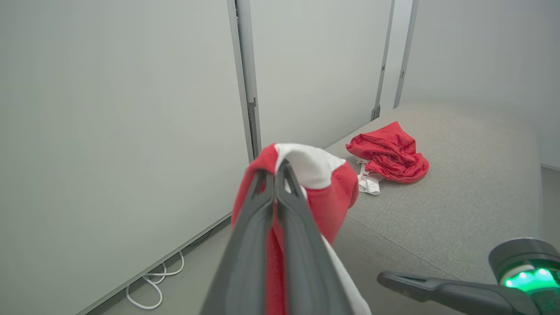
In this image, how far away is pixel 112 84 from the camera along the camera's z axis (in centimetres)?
47.2

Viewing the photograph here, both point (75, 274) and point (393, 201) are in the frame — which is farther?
point (75, 274)

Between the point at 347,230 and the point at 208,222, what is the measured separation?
538mm

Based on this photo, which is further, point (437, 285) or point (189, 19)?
point (189, 19)

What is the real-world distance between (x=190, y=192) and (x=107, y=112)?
33.5 cm

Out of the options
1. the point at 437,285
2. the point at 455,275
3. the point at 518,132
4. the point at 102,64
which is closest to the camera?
the point at 437,285

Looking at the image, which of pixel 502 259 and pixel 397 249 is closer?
pixel 502 259

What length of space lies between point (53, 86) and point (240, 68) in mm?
463

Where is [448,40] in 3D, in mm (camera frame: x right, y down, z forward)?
(886, -580, 1090)

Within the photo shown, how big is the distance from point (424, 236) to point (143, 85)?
0.702 m

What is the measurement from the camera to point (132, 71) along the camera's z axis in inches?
19.42

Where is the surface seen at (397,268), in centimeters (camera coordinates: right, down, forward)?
(22.3, 22.3, 39.7)

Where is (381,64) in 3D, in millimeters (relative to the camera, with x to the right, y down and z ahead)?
(670, -570, 1397)

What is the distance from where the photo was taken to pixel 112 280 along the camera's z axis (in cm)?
60.2

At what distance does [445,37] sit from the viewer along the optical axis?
1.094 m

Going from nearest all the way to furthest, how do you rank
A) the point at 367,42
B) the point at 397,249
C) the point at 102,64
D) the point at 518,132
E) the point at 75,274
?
the point at 397,249, the point at 102,64, the point at 75,274, the point at 518,132, the point at 367,42

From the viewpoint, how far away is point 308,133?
1086 mm

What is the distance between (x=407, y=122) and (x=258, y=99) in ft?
1.900

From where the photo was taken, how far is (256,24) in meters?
0.685

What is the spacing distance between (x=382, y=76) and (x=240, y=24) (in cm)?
115.2

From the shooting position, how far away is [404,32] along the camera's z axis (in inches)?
48.91

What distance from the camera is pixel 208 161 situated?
72.1 cm

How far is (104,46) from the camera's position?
442 mm
